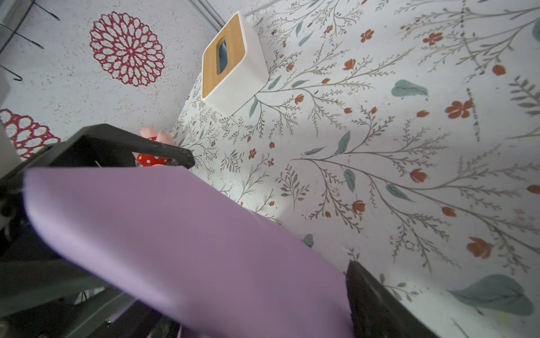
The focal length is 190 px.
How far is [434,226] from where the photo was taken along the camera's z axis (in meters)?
0.143

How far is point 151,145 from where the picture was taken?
155mm

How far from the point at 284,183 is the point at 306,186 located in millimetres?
32

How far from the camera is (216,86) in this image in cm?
33.3

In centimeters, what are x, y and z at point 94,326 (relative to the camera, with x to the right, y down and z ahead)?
(-8.9, 7.7, 9.7)

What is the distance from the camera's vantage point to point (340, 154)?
210 millimetres

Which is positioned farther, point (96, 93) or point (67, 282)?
point (96, 93)

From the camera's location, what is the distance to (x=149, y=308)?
0.216 ft

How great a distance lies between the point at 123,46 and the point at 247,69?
0.449 m

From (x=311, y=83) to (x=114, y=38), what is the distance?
0.567 meters

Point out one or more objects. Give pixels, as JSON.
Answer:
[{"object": "lilac sheet", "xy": [190, 248]}, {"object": "plush toy", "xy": [151, 160]}]

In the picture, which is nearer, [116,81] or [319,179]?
[319,179]

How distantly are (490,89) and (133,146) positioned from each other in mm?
289

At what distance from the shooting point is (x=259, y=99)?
13.45 inches

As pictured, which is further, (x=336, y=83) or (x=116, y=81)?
(x=116, y=81)

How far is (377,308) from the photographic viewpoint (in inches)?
2.76

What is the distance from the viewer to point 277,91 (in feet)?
1.041

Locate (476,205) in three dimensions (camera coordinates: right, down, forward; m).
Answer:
(0.148, 0.026, 0.133)
